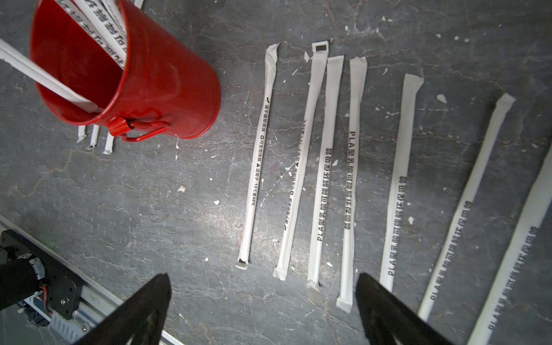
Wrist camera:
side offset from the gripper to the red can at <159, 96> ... Left: 0.08 metres.
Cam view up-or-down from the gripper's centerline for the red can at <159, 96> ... Up.
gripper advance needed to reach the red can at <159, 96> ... 0.09 metres.
